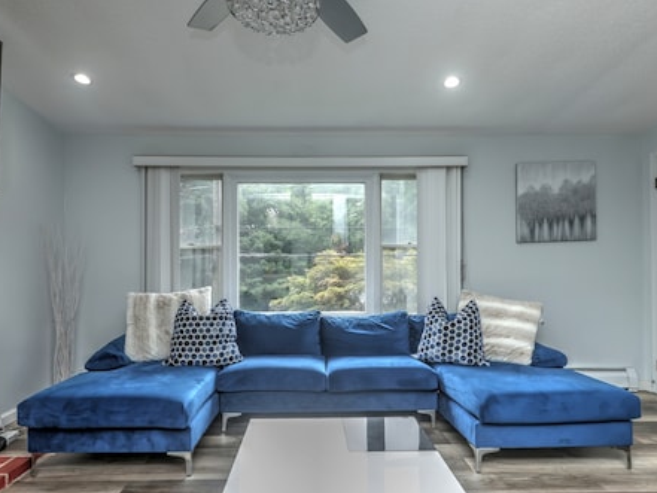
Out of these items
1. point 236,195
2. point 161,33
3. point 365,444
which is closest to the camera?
point 365,444

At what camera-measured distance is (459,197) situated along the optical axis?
172 inches

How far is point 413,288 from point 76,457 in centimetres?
279

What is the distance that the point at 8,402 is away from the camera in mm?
3352

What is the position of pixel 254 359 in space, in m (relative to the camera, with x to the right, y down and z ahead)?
(-0.51, 0.78, 3.49)

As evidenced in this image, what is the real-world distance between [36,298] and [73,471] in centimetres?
165

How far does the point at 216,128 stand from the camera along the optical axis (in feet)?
13.8

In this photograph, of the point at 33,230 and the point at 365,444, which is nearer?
the point at 365,444

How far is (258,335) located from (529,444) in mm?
1938

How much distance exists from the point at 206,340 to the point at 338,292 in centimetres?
135

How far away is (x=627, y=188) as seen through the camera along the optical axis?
14.8 feet

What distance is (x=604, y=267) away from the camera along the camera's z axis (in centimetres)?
448

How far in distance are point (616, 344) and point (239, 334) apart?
3.19m

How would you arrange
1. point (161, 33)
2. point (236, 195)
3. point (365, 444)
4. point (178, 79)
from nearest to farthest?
point (365, 444) < point (161, 33) < point (178, 79) < point (236, 195)

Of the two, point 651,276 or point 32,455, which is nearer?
point 32,455

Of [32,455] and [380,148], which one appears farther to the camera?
[380,148]

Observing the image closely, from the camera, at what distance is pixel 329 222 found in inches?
174

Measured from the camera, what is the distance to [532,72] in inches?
127

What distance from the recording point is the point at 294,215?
441 centimetres

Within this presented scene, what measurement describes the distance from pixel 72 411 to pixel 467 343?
243cm

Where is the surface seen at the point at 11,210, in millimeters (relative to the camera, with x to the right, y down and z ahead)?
(-2162, -242, 3452)

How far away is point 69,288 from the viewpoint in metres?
4.04

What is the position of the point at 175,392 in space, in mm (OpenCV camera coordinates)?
(-812, 773, 2667)
